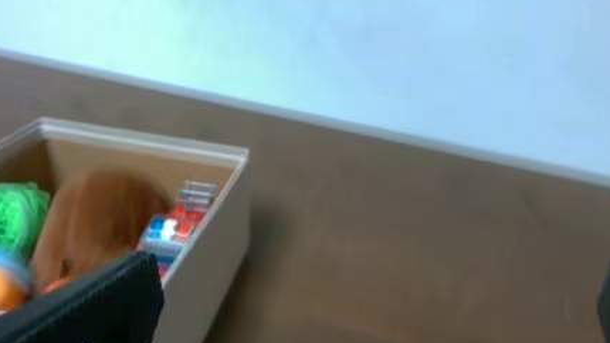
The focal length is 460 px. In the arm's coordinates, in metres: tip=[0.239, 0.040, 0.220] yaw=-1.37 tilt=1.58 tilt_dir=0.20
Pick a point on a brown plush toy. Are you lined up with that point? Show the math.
Brown plush toy: pixel (108, 203)
Going straight down, the gripper lands: below the picture
Error right in the picture ≈ -0.183 m
Error up in the picture ≈ 0.207 m
Picture right, in the arm's axes = (cos(yaw), sin(yaw)) = (cos(-1.37), sin(-1.37)) = (0.199, -0.980)
Picture up, in the arm's axes = (-sin(yaw), cos(yaw)) = (0.980, 0.199)
Move = error right × picture right + error up × picture up = -0.183 × (0.199, -0.980) + 0.207 × (0.980, 0.199) = (0.166, 0.221) m
New position = tip + move = (0.239, 0.040) + (0.166, 0.221) = (0.405, 0.261) m
Length of the move = √(0.166² + 0.221²) = 0.276 m
Lined up (within 0.02 m)? 0.276 ≥ 0.02, so no
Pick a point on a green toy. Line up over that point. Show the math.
Green toy: pixel (13, 204)
Going straight down, the gripper lands: below the picture
Error right in the picture ≈ -0.243 m
Error up in the picture ≈ 0.195 m
Picture right, in the arm's axes = (cos(yaw), sin(yaw)) = (cos(-1.37), sin(-1.37)) = (0.199, -0.980)
Picture up, in the arm's axes = (-sin(yaw), cos(yaw)) = (0.980, 0.199)
Move = error right × picture right + error up × picture up = -0.243 × (0.199, -0.980) + 0.195 × (0.980, 0.199) = (0.143, 0.277) m
New position = tip + move = (0.239, 0.040) + (0.143, 0.277) = (0.382, 0.317) m
Length of the move = √(0.143² + 0.277²) = 0.312 m
Lined up to begin with (within 0.02 m)? 0.312 ≥ 0.02, so no
